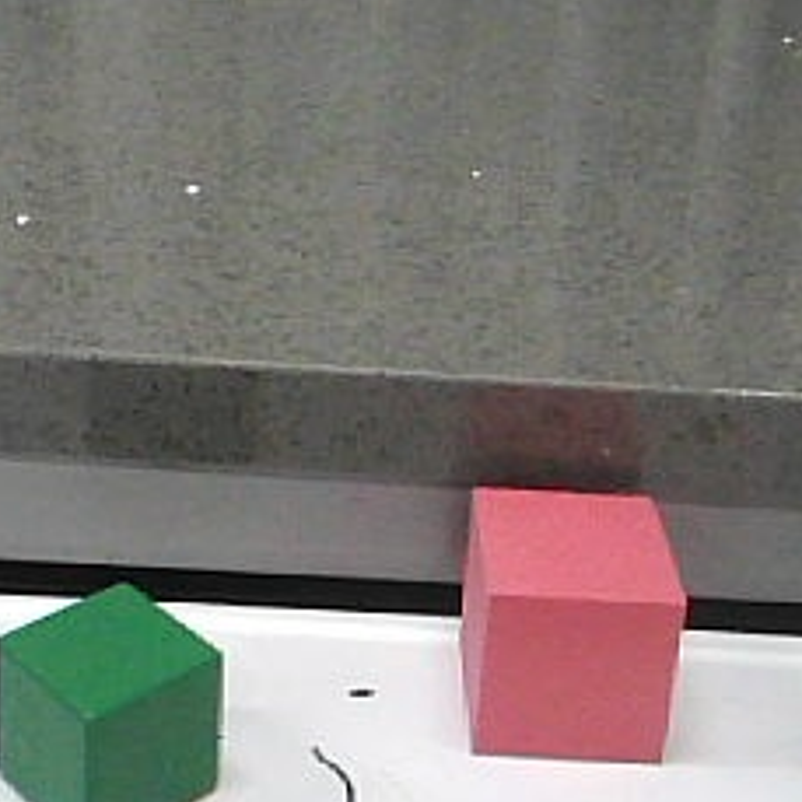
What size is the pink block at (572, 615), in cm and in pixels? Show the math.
Actual size ≈ 8.0 cm
Endpoints: (566, 754), (579, 495)
Apparent size = √((579 − 566)² + (754 − 495)²) = 259 px
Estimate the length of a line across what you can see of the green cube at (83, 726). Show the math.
Actual size ≈ 7.5 cm
Endpoints: (2, 772), (215, 652)
Apparent size = √((215 − 2)² + (772 − 652)²) = 244 px
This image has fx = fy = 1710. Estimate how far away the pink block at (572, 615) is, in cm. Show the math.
Depth = focal length × actual size / apparent size = 1710 × 8.0 / 259 = 52.8 cm
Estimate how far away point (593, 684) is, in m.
0.523
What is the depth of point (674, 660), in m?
0.519
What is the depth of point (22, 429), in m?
0.578
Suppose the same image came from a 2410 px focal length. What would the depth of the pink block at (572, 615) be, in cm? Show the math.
Depth = focal length × actual size / apparent size = 2410 × 8.0 / 259 = 74.4 cm
